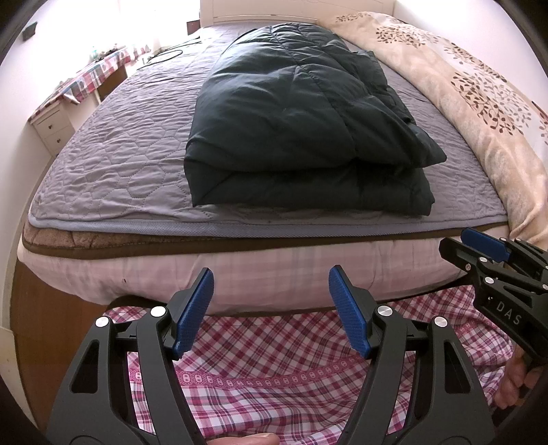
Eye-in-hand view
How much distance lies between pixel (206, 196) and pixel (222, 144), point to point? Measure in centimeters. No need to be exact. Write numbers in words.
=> Five centimetres.
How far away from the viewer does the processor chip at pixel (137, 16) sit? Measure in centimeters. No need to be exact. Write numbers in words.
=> No processor chip in view.
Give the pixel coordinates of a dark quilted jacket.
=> (301, 127)
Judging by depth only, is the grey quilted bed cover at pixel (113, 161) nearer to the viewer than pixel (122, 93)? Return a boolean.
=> True
